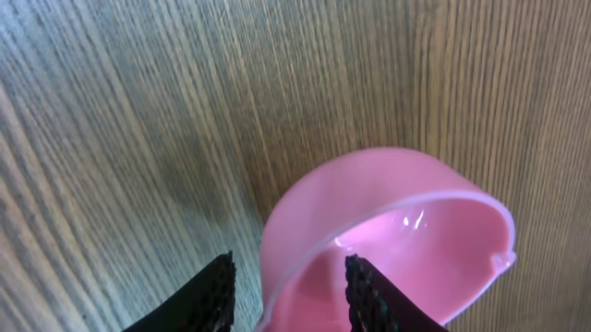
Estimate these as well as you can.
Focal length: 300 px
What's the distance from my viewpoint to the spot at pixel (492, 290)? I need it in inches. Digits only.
6.0
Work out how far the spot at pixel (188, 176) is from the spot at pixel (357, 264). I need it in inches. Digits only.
2.4
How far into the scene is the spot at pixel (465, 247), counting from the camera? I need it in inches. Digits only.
3.7
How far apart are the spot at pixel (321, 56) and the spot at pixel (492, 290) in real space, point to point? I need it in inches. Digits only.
5.7
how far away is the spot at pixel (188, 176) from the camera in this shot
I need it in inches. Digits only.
3.9
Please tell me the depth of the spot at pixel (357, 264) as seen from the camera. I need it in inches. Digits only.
3.5
